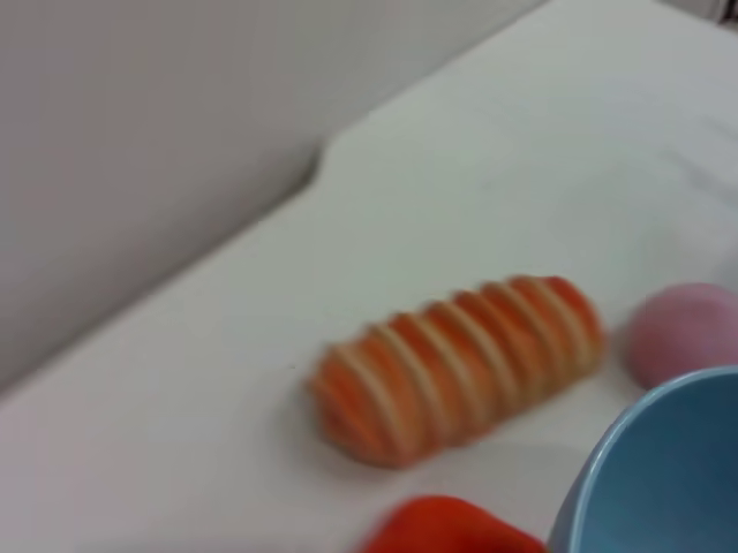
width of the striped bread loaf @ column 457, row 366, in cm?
Roughly 6.3 centimetres
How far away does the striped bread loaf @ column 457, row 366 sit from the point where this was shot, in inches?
Roughly 11.8 inches
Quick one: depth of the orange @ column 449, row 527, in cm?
Roughly 23.4 centimetres
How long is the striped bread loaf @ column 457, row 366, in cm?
Roughly 14.2 centimetres
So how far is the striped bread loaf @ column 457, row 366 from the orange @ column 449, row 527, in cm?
Roughly 8.1 centimetres
